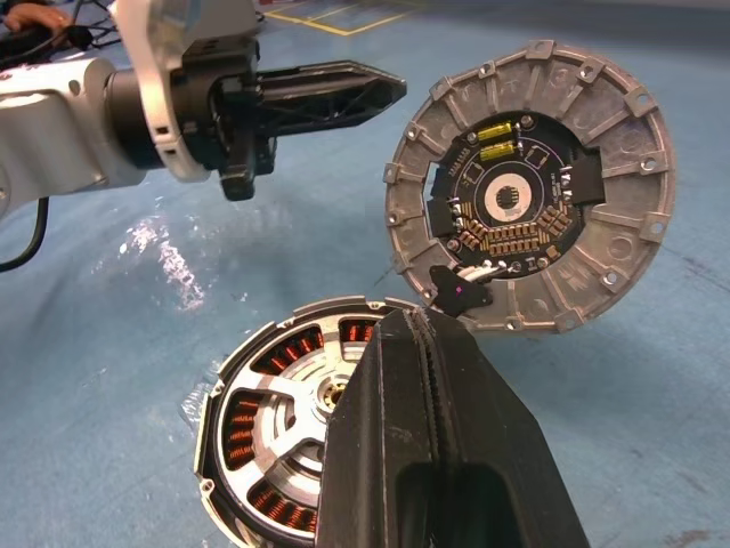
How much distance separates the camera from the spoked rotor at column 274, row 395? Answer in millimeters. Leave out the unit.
155
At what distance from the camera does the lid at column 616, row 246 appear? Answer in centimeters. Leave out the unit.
13
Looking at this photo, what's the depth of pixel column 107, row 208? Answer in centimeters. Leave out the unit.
35
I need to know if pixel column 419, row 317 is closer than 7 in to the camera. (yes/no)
yes
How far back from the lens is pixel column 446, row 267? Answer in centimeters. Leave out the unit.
16
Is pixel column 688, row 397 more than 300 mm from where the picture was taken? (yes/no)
no
